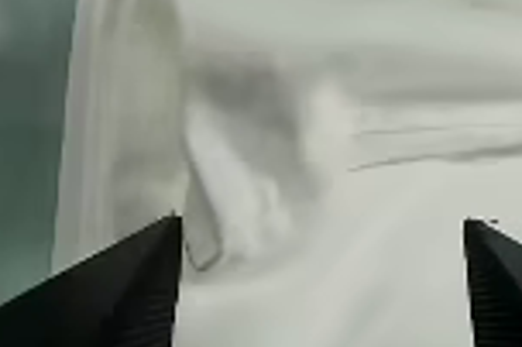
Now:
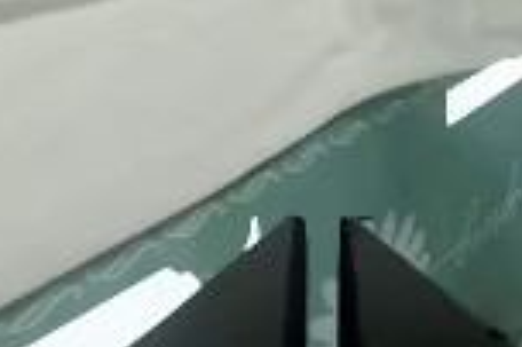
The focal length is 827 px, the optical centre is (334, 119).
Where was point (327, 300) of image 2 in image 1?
out of view
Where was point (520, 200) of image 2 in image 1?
out of view
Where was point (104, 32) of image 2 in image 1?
out of view
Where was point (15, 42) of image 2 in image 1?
out of view
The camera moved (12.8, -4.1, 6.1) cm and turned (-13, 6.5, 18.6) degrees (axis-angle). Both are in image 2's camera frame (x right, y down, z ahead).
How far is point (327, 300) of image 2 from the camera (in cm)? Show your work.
Same point in image 1: out of view, so can't triangulate
Depth by eye ≈ 39.8 cm
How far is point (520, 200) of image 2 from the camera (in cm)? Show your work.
Same point in image 1: out of view, so can't triangulate
Depth by eye ≈ 58.1 cm
